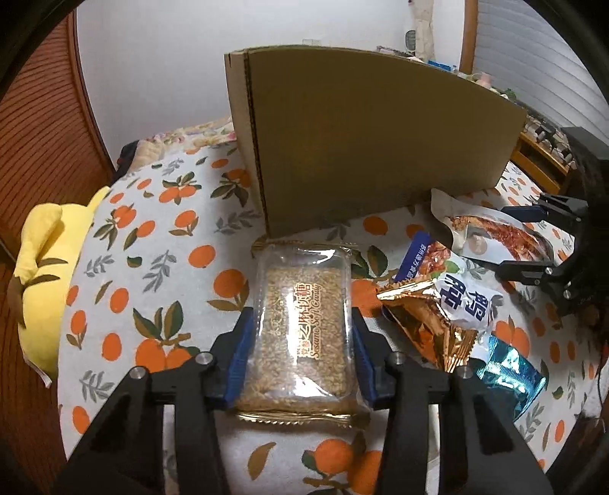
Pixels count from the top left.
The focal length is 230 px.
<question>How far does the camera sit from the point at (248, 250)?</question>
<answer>16.1 centimeters</answer>
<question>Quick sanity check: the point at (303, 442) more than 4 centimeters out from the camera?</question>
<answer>yes</answer>
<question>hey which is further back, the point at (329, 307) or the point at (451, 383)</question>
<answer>the point at (329, 307)</answer>
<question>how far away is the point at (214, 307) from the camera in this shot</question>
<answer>13.2 centimeters</answer>
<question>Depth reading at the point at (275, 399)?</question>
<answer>8.3 centimeters</answer>
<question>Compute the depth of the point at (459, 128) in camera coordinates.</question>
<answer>13.3 centimeters</answer>
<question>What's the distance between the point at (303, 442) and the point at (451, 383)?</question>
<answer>7.3 centimeters</answer>
